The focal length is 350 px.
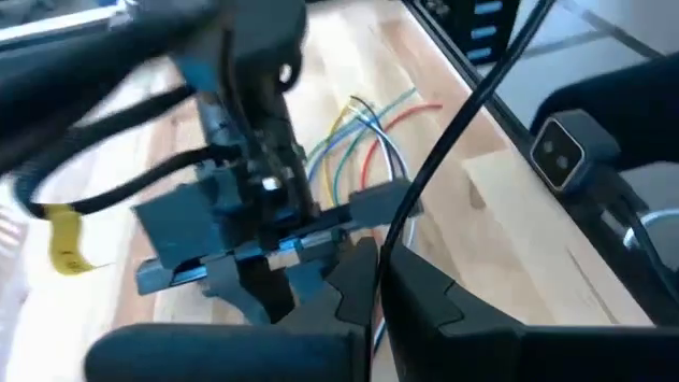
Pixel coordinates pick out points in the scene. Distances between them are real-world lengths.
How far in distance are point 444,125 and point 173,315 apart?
0.287m

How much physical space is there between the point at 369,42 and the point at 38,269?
0.429 metres

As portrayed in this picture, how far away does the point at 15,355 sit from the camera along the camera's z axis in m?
0.249

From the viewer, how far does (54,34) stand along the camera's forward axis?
0.560m

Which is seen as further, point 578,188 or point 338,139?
point 338,139

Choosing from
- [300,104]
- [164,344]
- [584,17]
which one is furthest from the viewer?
[584,17]

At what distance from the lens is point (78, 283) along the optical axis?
0.922 ft

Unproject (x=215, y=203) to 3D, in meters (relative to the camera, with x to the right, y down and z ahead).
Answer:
(-0.053, 0.005, 0.148)

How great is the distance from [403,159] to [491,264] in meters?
0.121

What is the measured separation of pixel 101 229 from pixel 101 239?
0.42 inches

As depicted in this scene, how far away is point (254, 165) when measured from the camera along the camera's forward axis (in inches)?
6.34

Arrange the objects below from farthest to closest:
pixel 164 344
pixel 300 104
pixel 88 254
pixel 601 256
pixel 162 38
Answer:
1. pixel 300 104
2. pixel 88 254
3. pixel 601 256
4. pixel 162 38
5. pixel 164 344

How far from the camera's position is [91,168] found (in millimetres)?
371

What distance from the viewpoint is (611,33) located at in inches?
64.41

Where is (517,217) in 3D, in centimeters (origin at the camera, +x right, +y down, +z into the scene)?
(13.8, 2.1, 26.7)

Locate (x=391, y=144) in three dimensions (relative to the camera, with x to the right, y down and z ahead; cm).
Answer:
(5.0, -4.4, 33.5)

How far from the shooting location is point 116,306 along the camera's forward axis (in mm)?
264

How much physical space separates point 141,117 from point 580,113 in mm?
287

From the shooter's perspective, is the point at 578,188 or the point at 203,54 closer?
the point at 203,54

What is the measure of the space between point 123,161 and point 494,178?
0.372m

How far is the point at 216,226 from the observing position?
0.493 feet

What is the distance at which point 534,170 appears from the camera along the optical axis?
0.959 ft

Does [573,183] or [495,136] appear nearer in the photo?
[573,183]
